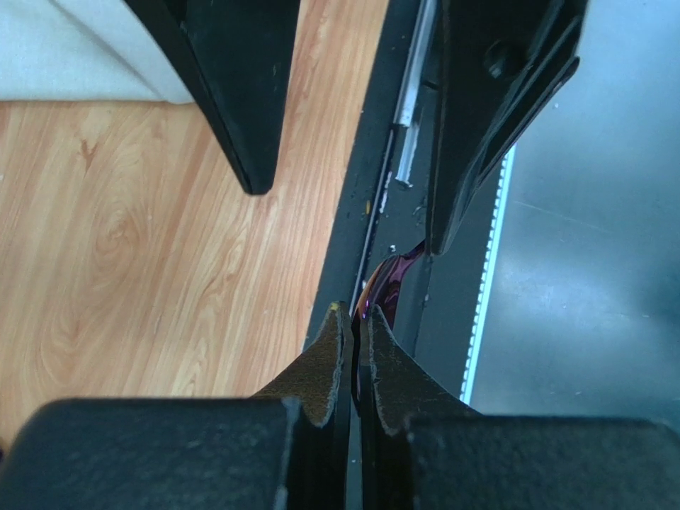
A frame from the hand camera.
Operator: The folded beige napkin case seen at 8,53 closer than 50 centimetres to the lens? Yes or no?
Robot: yes
Operator: The surface at 35,55 closer than 60 centimetres to the lens? Yes or no?
Robot: yes
Operator: The surface at 496,69 closer than 6.8 centimetres to the lens? Yes or no?
Robot: no
Operator: The surface at 287,240 closer than 60 centimetres to the lens? Yes or no?
Robot: yes
Operator: The surface at 369,127 closer than 20 centimetres to the lens? Yes or no?
Robot: no
Operator: The surface at 261,377 closer than 20 centimetres to the lens? Yes or no?
Robot: no
